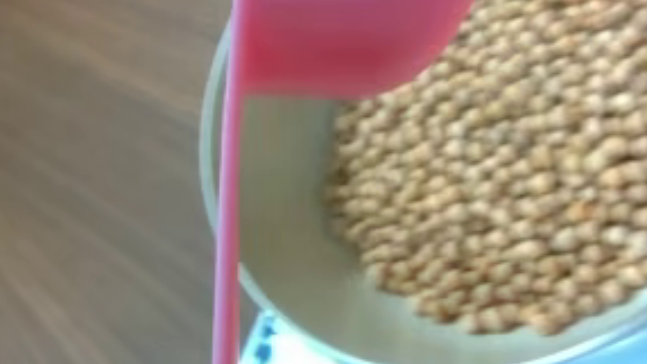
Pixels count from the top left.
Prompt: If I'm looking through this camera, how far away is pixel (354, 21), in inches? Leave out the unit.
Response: 4.4

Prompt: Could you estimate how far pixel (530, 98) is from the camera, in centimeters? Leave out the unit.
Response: 23.3

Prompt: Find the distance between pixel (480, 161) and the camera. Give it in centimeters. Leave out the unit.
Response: 23.3

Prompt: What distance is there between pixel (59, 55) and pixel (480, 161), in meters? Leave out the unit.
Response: 0.377

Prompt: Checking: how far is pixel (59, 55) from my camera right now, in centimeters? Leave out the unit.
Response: 51.2

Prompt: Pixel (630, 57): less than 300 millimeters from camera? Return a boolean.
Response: true

